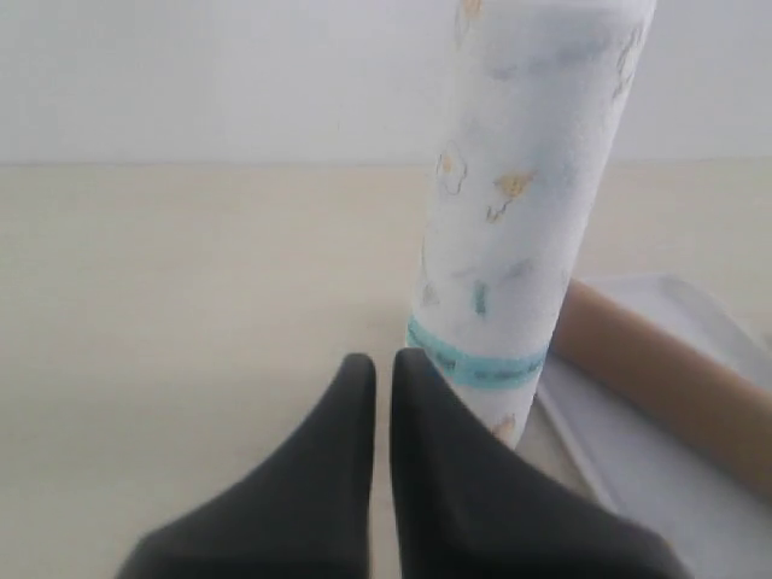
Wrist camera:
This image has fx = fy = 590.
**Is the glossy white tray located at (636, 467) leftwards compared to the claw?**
no

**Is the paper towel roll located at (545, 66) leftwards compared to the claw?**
no

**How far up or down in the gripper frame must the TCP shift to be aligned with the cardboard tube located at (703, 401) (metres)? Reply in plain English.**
The up/down offset of the cardboard tube located at (703, 401) from the tool axis, in the gripper frame, is 0.127m down.

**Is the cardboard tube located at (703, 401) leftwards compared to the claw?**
no

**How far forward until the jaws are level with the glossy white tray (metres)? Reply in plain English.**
The forward offset of the glossy white tray from the gripper's fingertips along the tool axis is 0.189m.

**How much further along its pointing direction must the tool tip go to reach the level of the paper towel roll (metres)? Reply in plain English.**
To be level with the paper towel roll, the gripper must still advance 0.145m.

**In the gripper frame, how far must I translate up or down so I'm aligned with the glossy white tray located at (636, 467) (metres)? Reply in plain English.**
The gripper's vertical error to the glossy white tray located at (636, 467), expressed in its own frame, is 0.166m down.

